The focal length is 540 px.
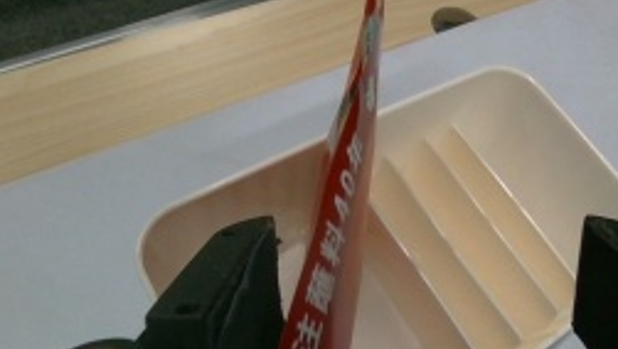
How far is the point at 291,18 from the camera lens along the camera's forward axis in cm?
45.3

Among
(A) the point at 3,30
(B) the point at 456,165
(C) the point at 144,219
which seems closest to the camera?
(B) the point at 456,165

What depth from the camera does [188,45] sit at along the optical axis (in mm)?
426

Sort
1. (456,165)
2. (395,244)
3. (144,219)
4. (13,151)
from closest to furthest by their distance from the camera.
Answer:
1. (395,244)
2. (456,165)
3. (144,219)
4. (13,151)

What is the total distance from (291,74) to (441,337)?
23.9cm

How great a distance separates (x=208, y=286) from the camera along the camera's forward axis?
78 millimetres

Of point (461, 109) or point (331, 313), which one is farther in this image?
point (461, 109)

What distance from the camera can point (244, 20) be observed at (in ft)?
1.47

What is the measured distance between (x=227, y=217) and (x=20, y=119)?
0.20 m

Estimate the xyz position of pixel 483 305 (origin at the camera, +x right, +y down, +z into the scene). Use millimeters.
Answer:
(88, 66, 257)

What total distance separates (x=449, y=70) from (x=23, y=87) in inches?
11.93

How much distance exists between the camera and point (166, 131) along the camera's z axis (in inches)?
14.24

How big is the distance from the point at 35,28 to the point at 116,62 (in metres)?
1.03

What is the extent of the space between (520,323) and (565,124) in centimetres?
11.3

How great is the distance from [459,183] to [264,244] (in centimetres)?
21.4

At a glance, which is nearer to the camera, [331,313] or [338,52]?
[331,313]

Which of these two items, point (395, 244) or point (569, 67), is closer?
point (395, 244)

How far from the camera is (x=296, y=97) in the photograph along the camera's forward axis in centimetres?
38.8

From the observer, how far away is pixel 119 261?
1.029 ft

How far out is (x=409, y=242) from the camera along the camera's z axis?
0.931 feet

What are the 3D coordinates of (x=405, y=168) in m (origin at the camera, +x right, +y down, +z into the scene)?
(0.054, -0.003, 0.296)

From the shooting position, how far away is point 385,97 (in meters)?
0.40

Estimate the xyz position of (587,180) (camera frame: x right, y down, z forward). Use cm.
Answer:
(15.5, 0.3, 28.2)
